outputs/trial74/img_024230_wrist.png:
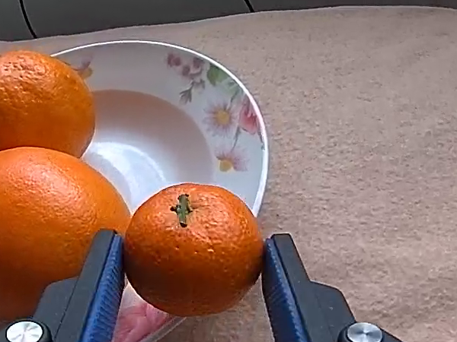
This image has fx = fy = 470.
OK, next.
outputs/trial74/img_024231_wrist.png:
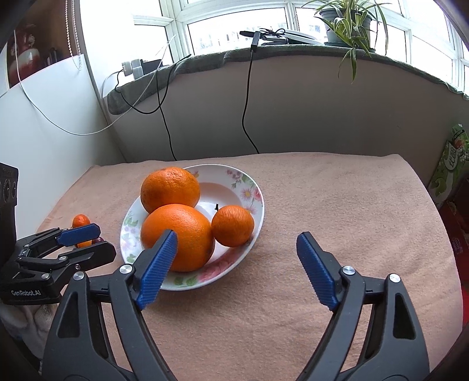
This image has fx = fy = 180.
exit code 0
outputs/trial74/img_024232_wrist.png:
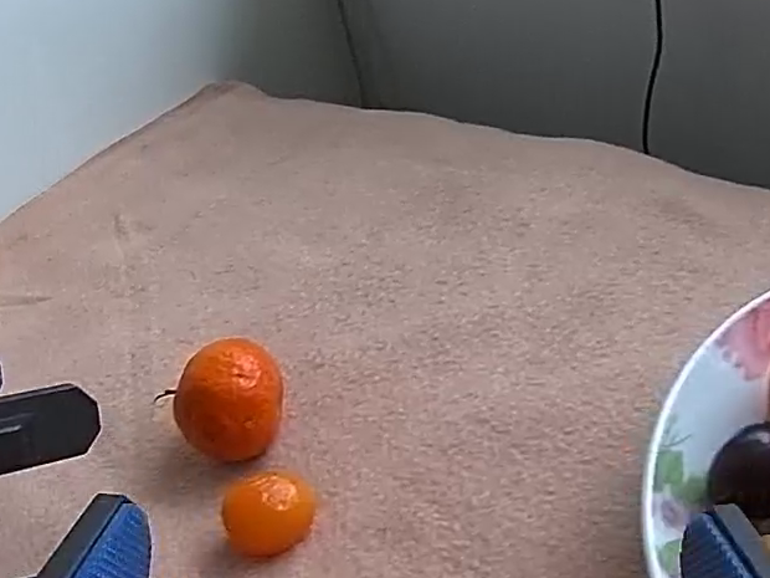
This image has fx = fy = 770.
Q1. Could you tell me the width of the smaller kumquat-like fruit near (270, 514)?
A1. 2.8 cm

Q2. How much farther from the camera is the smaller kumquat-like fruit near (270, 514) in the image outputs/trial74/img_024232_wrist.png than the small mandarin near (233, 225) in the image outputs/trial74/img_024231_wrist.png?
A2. 6.5 cm

